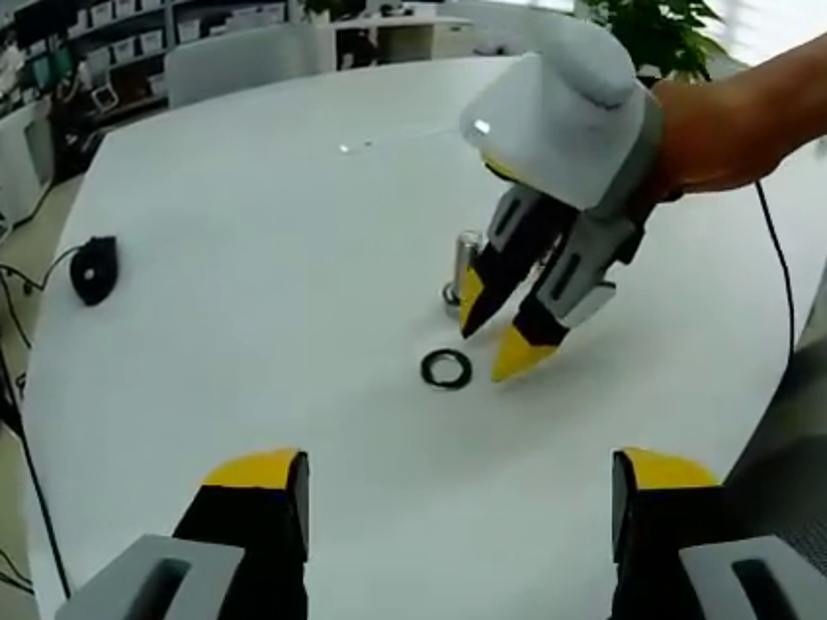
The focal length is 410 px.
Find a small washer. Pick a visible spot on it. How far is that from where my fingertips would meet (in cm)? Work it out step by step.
Where the fingertips would meet: at (458, 467), depth ≈ 11.6 cm
Small washer: at (438, 354), depth ≈ 29.1 cm
Ahead = object depth - fingertip depth = 29.1 - 11.6 = 17.5 cm
Right of the fingertips ≈ -0.9 cm
Down from the fingertips ≈ -0.1 cm
Straight-line distance = √(ahead² + right² + down²) = √(17.5² + (-0.9)² + (-0.1)²) = 17.5 cm
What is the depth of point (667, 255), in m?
0.405
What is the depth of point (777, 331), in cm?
31.7
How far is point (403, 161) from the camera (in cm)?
54.7
